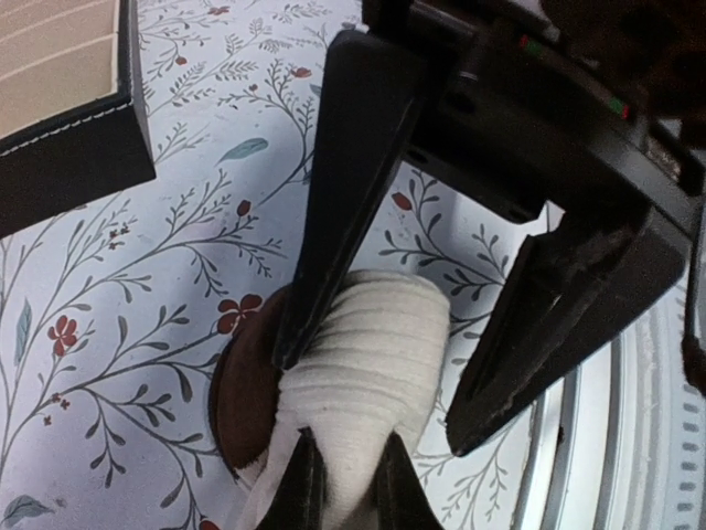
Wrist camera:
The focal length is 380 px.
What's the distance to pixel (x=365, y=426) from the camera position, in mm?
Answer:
81
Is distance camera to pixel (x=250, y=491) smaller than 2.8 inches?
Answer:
No
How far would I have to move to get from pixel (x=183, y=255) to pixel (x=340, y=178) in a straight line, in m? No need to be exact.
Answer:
0.09
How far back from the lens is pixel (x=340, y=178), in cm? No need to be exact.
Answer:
7
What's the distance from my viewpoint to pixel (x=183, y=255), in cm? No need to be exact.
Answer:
14
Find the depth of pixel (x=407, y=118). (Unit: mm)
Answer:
70
